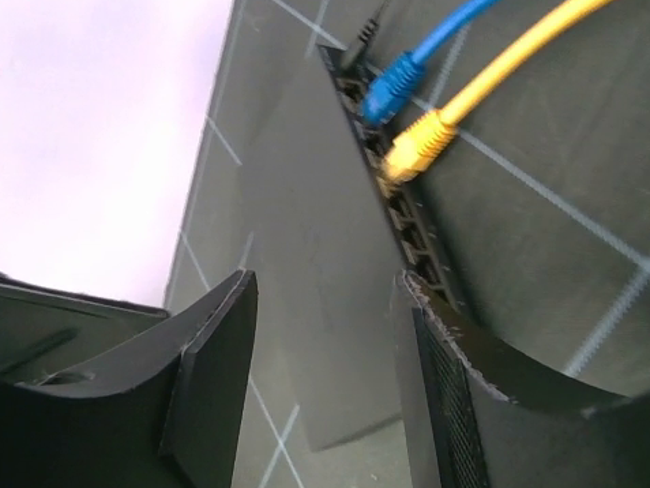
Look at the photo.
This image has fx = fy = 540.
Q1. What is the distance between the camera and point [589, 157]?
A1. Around 159 millimetres

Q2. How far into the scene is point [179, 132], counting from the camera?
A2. Around 468 millimetres

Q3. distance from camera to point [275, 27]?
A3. Around 321 millimetres

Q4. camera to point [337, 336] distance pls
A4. Around 228 millimetres

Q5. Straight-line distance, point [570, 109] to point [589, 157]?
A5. Around 17 millimetres

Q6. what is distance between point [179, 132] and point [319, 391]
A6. Around 307 millimetres

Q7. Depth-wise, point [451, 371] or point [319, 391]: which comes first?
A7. Point [451, 371]

